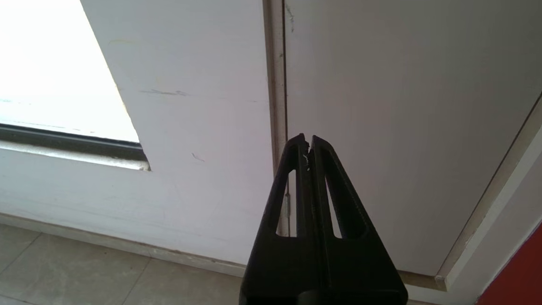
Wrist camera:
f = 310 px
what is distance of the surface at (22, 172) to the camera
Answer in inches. The camera is 45.9 inches from the surface at (22, 172).
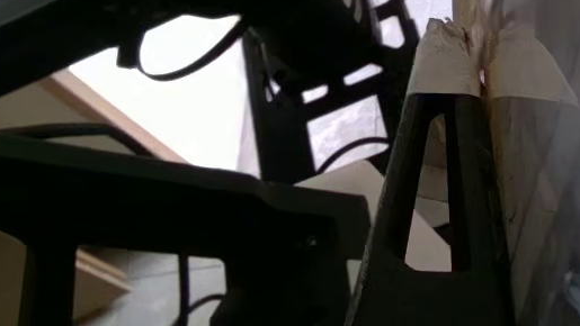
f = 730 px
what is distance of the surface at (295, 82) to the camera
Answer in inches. The camera is 22.7 inches from the surface at (295, 82).
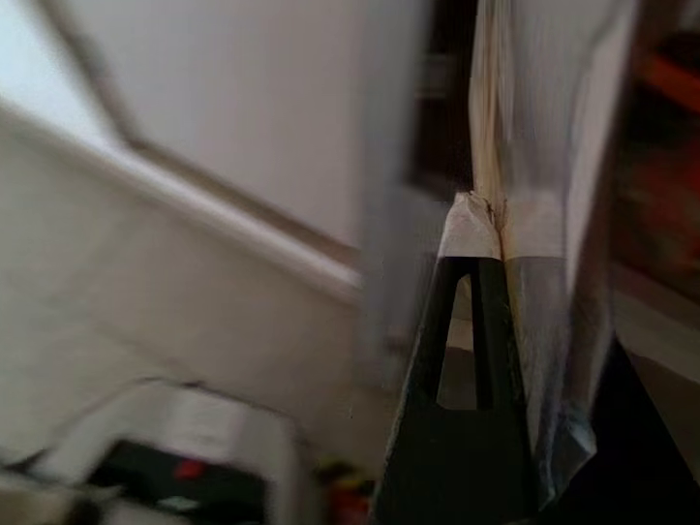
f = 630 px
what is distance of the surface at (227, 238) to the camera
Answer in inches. The camera is 57.2 inches from the surface at (227, 238).
